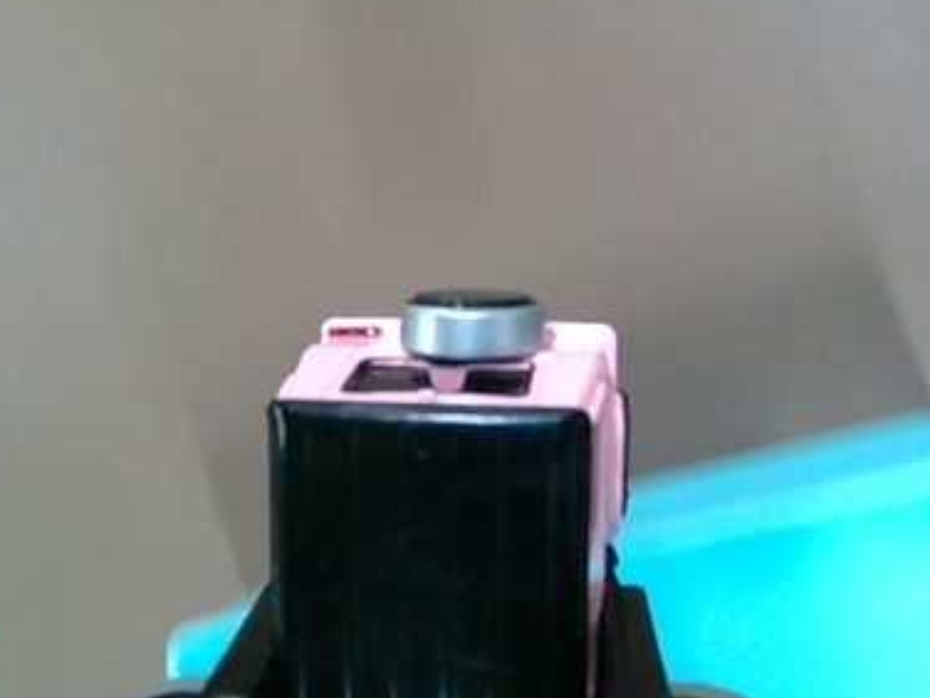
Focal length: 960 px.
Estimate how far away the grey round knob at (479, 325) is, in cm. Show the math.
Real span ≈ 2.1 cm
Edge pixels: (401, 325), (542, 325)
Span in pixels = 542 − 401 = 141 px
Distance = focal length × real span ÷ span in pixels = 960 × 2.1 ÷ 141 = 14.3 cm
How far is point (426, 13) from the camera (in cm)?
42.2
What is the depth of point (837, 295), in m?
0.390
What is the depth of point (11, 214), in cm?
49.1
